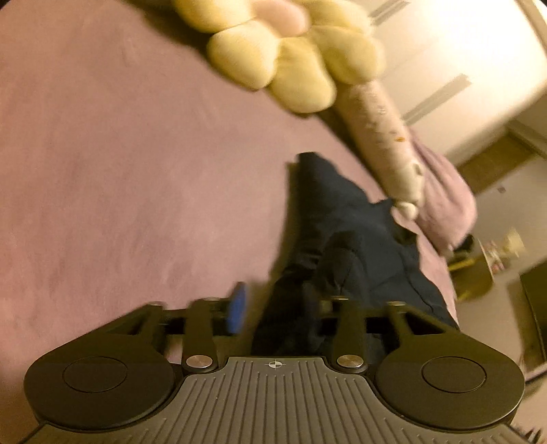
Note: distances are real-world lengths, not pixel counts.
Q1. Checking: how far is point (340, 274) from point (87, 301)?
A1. 0.157 meters

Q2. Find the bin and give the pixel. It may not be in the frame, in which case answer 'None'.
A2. None

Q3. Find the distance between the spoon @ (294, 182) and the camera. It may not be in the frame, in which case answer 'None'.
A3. None

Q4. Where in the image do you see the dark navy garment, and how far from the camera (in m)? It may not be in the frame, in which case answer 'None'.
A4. (345, 239), 0.169 meters

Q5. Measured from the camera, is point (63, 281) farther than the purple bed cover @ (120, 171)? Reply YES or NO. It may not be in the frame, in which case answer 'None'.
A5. NO

